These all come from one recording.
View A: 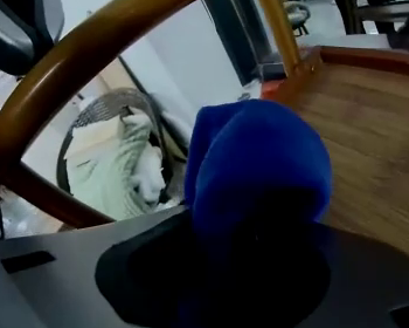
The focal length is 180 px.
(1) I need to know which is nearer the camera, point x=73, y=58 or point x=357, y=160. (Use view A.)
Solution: point x=73, y=58
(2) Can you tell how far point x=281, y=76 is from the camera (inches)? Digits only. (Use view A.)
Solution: 22.4
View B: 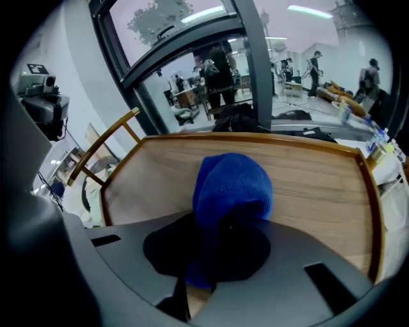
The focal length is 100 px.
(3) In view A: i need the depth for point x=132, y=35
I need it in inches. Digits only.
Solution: 3.0
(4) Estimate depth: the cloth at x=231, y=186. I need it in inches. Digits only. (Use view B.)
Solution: 3.2
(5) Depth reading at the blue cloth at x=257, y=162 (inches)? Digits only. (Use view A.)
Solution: 3.2
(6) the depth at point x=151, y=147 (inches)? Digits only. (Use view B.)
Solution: 12.2
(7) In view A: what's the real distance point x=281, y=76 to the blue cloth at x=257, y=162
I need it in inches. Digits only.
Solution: 25.2
